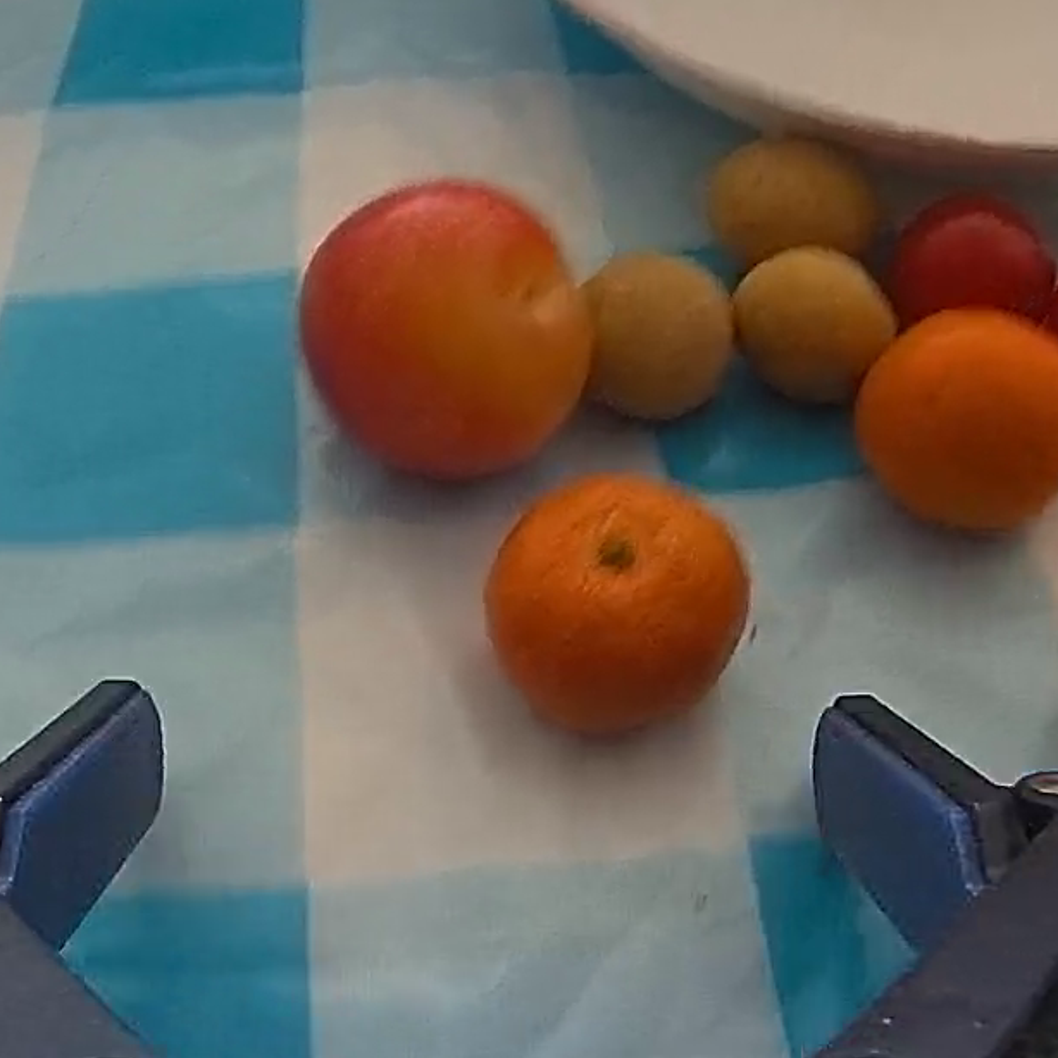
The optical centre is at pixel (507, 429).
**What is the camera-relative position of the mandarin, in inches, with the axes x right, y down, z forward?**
0.6, 0.9, 6.2

